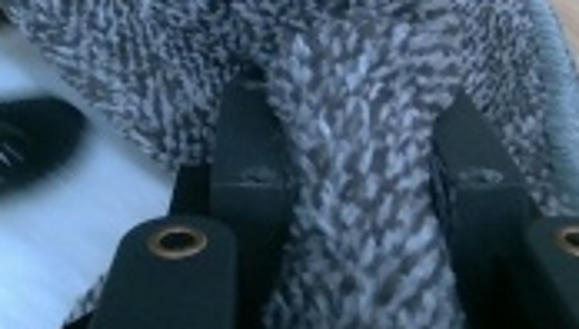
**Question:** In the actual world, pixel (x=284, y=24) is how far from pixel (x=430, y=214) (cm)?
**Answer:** 3.0 centimeters

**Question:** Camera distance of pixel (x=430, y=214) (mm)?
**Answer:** 78 millimeters

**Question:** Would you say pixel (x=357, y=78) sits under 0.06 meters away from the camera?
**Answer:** No

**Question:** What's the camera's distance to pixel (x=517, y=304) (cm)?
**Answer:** 7.3 centimeters

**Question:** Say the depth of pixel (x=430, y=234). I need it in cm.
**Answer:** 7.7 centimeters

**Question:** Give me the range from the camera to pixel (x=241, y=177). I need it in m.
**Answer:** 0.078 meters

